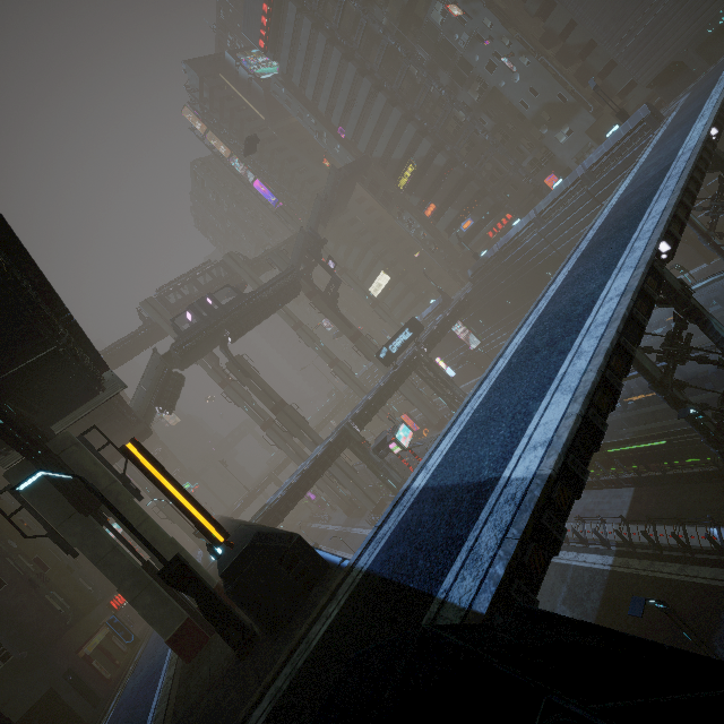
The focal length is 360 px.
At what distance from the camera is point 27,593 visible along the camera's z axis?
19.2 meters

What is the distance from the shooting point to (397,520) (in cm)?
838

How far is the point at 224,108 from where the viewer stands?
2945 inches

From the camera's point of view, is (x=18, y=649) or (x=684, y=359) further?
(x=18, y=649)

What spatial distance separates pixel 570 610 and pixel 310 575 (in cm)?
1523

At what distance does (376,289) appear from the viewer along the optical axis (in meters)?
79.2

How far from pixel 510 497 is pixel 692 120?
2518 cm

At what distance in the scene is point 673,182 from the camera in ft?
41.9

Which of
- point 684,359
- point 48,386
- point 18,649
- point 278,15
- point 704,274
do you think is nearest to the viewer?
point 684,359

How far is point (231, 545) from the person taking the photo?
10430mm

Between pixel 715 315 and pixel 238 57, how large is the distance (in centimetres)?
8856

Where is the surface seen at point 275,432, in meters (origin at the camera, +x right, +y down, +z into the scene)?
(-13.15, 10.74, 55.00)

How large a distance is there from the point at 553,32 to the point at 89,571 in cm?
6915

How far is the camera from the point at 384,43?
47719 millimetres

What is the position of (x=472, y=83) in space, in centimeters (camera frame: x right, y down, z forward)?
(1400, -3539, 4594)

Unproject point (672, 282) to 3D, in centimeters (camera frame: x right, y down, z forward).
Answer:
(1032, -265, 1203)

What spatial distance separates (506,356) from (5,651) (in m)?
27.9

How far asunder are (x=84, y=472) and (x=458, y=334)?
168 feet

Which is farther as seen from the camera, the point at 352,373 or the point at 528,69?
the point at 352,373

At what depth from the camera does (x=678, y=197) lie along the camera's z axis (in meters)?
11.1

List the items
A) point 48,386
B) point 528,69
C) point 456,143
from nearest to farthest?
point 48,386
point 528,69
point 456,143

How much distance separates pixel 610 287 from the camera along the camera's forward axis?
9.52 metres
